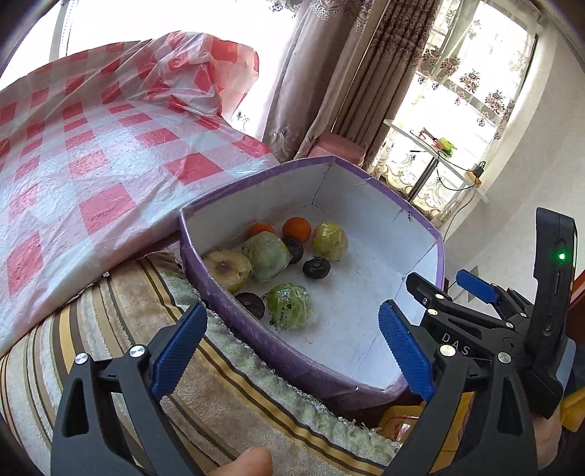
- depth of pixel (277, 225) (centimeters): 37.7
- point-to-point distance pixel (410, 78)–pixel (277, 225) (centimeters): 140.9
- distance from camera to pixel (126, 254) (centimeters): 15.0
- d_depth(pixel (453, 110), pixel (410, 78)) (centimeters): 17.9
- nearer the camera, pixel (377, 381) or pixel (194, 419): pixel (194, 419)
